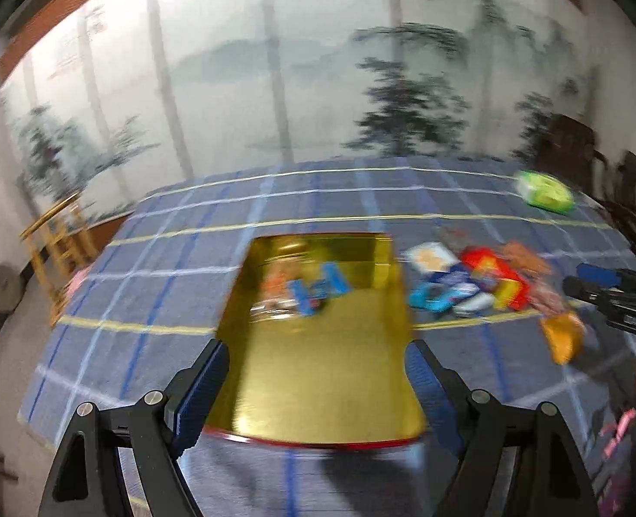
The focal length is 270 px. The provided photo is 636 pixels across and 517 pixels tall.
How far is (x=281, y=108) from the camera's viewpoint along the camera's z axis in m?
1.088

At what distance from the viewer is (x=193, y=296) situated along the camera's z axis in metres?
0.353

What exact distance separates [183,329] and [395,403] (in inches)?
10.67

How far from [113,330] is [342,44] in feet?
4.091

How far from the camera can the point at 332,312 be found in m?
0.316

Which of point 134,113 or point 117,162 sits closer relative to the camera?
point 134,113

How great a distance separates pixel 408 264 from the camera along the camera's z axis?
1.208 feet

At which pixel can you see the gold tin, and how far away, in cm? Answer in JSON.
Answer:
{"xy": [319, 367], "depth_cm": 26.0}

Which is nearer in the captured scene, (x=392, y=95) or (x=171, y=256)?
(x=171, y=256)

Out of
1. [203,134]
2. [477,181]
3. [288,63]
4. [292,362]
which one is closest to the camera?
[292,362]

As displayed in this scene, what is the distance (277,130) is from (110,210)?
128.9cm

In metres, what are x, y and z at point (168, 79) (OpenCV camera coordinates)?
(-0.748, -0.914, 0.958)

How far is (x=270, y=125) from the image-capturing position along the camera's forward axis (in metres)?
1.143

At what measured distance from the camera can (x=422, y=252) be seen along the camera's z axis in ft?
1.189

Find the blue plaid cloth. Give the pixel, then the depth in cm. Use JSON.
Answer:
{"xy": [146, 306], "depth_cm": 34.2}

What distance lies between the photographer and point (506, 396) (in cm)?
19.9

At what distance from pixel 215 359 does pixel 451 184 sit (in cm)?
62.6

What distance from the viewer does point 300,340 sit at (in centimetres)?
28.8

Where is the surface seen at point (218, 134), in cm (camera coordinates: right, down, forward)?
(-49.5, -62.5, 116.5)
